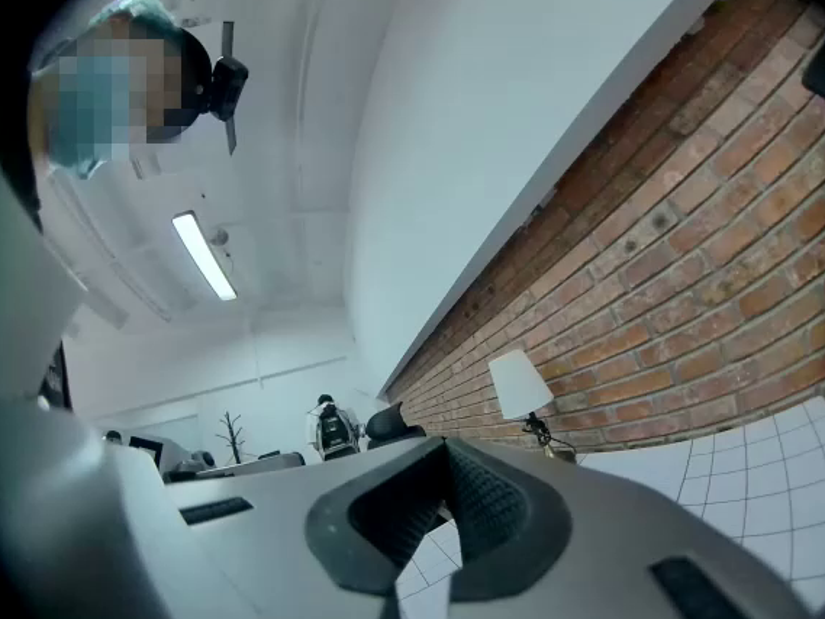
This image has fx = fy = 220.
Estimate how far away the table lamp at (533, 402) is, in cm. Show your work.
True span ≈ 14.6 cm
Edges: (502, 411), (553, 397)
Apparent span = √((553 − 502)² + (411 − 397)²) = 53 px
Depth = focal length × true span / apparent span = 220 × 14.6 / 53 = 60.6 cm
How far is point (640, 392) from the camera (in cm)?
41.9
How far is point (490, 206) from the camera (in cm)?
52.7
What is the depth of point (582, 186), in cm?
42.7
